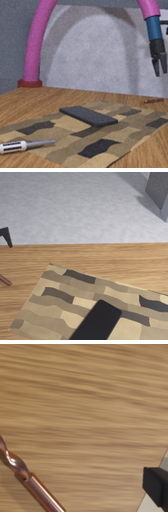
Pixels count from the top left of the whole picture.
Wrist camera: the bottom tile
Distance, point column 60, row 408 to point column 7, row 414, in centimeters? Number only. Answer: 4.2
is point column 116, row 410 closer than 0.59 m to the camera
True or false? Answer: true
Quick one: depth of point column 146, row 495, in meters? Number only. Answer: 0.258
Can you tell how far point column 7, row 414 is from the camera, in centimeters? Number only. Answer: 20.8
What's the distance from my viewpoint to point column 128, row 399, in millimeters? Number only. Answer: 248
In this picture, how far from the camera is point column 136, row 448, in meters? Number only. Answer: 0.253
